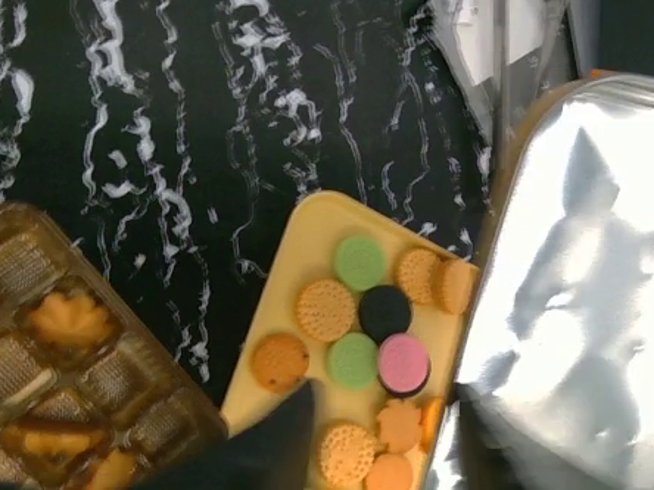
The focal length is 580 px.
Suppose a robot must pull the brown tray at x=3, y=258, not push it, so it lines up with the image centre. Which side of the brown tray at x=3, y=258 should the gripper hold, right or left? Right
If you push the orange cookie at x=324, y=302 sideways from its left side, as seen from the camera, does it move away from the gripper or toward the gripper? Toward the gripper
